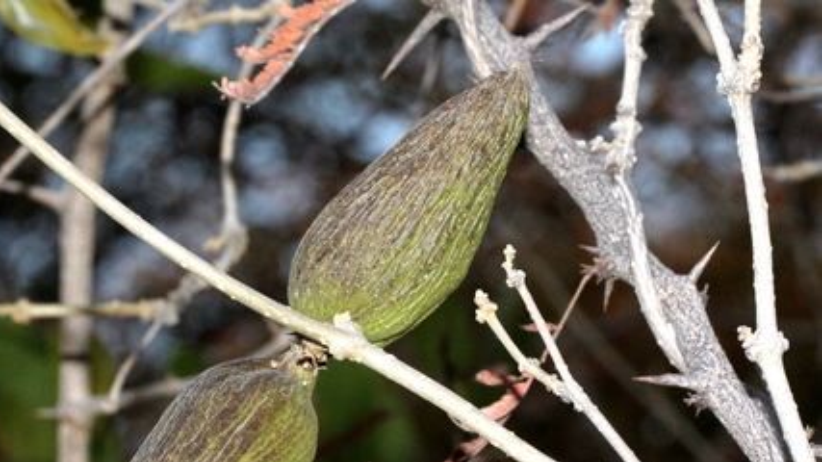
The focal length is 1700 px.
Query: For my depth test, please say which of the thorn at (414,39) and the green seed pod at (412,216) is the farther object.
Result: That would be the thorn.
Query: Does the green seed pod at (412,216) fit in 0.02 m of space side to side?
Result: No.
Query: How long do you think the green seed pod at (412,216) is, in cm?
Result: I'd guess 6.7 cm.
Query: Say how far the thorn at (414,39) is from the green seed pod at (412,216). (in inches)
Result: The distance is about 3.1 in.
